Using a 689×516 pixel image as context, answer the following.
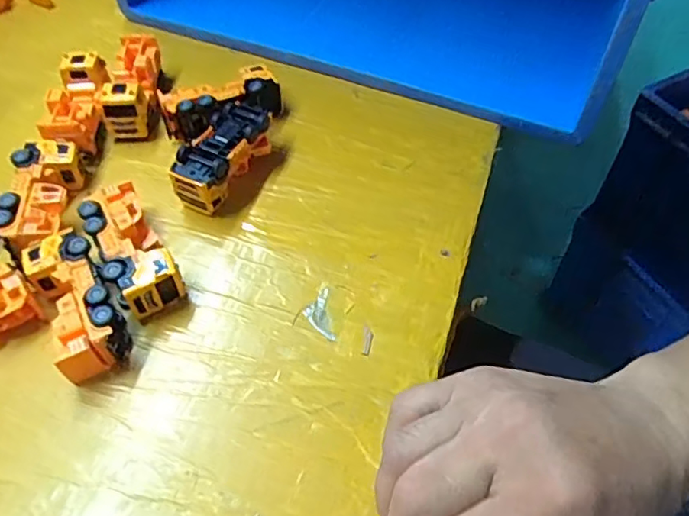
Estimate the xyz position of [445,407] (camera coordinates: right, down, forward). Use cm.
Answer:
(4.2, 6.3, 24.0)

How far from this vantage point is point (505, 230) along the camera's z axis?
1.307 meters

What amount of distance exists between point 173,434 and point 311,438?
3.34 inches

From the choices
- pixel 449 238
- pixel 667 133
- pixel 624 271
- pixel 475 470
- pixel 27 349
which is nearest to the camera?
pixel 475 470

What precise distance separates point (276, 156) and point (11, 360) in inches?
9.91

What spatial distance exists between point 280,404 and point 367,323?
0.270 feet

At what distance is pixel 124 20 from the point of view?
625 mm

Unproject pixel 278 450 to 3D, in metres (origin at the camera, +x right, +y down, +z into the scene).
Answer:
(-0.040, 0.116, 0.345)

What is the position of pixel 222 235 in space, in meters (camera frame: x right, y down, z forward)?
(-0.095, -0.018, 0.448)

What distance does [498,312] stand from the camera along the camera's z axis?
1354mm

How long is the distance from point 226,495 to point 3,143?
1.262 ft

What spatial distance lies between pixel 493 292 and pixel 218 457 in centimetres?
108.1

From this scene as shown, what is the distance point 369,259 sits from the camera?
1.420ft

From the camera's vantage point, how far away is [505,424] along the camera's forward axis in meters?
0.214

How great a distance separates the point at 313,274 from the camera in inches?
16.67

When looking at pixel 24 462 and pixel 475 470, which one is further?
pixel 24 462

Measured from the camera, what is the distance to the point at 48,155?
17.70 inches

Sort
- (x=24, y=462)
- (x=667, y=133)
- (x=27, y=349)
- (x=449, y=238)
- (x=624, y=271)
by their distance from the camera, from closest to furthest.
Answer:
(x=24, y=462), (x=27, y=349), (x=449, y=238), (x=667, y=133), (x=624, y=271)

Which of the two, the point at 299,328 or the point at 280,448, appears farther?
the point at 299,328

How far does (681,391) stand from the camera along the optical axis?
255 mm

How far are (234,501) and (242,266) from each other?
6.60 inches

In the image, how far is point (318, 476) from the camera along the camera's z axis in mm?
336

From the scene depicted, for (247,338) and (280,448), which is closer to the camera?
(280,448)
